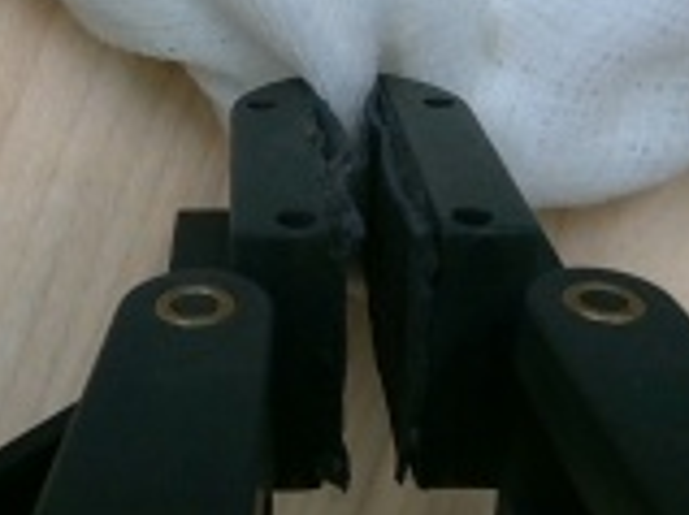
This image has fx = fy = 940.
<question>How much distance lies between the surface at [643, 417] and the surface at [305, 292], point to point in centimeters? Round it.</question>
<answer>It comes to 3 cm.</answer>
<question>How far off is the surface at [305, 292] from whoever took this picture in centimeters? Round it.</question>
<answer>I'd say 8 cm.</answer>
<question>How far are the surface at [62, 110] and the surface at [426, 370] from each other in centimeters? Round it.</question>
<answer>roughly 7 cm</answer>
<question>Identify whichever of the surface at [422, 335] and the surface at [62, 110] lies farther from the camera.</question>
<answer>The farther one is the surface at [62, 110].</answer>
